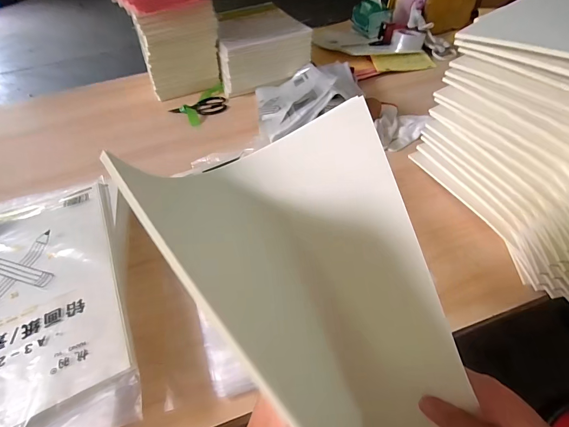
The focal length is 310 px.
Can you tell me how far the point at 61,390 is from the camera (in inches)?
14.98

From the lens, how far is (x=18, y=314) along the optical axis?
45.5cm

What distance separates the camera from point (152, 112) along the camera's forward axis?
3.376 feet

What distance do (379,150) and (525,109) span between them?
369 mm

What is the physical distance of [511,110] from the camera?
0.486 meters

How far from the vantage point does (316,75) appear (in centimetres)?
87.5

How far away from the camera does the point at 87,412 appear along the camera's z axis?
37.0cm

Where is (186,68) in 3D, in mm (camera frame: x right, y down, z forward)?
(-307, -454, 965)

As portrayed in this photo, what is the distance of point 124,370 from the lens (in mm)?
396

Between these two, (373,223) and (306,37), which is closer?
(373,223)

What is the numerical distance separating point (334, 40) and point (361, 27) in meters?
0.129

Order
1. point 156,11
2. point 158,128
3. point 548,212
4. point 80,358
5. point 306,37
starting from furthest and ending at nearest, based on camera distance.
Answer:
point 158,128 > point 306,37 > point 156,11 > point 548,212 > point 80,358

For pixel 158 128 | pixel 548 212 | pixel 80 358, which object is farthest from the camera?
pixel 158 128

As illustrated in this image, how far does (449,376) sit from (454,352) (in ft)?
0.090

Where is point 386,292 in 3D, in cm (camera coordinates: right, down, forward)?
(9.1, 7.1, 27.3)

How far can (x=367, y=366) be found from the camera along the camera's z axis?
11.82 inches

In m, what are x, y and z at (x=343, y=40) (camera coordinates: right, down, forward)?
(0.214, -0.625, 1.123)

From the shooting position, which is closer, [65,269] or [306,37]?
[65,269]

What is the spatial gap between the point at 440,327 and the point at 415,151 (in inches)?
21.40

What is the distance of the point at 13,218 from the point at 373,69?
1.000 m

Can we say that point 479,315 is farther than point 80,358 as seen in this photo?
Yes

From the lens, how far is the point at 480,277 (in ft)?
1.685

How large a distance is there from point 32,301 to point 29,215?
196 mm
